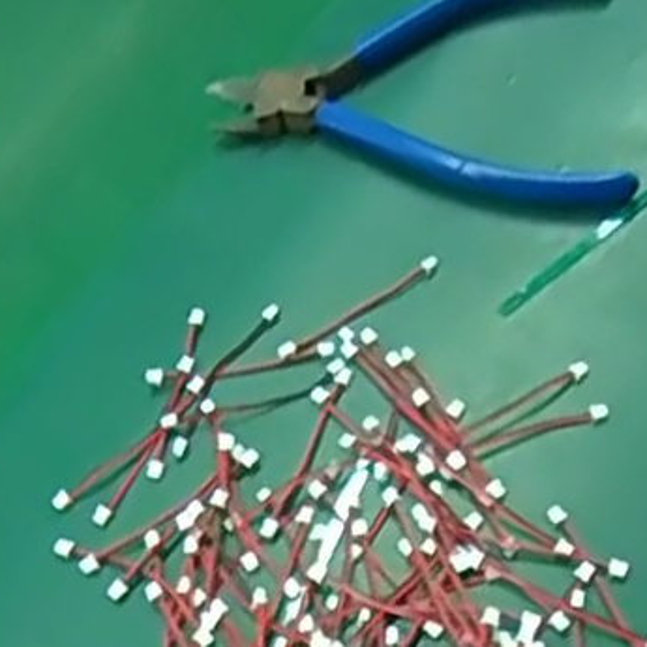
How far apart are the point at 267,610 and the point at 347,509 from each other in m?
0.04

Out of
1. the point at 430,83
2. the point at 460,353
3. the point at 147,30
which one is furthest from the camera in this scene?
the point at 147,30

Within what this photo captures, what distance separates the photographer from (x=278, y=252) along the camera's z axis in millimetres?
407

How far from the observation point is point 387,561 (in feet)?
1.12

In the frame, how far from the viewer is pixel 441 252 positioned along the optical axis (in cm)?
39.9

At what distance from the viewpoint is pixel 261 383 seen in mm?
383

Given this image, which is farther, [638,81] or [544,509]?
[638,81]

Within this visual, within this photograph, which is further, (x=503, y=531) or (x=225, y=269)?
(x=225, y=269)

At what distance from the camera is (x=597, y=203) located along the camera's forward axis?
0.40 metres

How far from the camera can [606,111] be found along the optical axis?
0.43 meters

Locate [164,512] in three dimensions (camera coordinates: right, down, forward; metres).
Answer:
(-0.046, 0.055, 0.361)

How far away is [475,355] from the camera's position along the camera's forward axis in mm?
377

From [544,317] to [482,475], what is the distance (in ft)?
0.19

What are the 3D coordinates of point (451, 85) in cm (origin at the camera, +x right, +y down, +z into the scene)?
(4.4, -8.2, 43.6)

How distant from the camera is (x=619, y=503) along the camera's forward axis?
34.3cm

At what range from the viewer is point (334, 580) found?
341 millimetres

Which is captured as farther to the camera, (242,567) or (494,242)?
(494,242)

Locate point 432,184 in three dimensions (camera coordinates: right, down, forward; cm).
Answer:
(3.6, -4.6, 41.5)

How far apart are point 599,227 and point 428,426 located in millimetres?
90

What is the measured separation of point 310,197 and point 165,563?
0.442 ft

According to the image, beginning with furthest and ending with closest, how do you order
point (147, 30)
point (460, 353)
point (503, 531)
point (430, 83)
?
point (147, 30), point (430, 83), point (460, 353), point (503, 531)

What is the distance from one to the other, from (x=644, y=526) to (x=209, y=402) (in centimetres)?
13.5

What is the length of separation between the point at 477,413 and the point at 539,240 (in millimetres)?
66
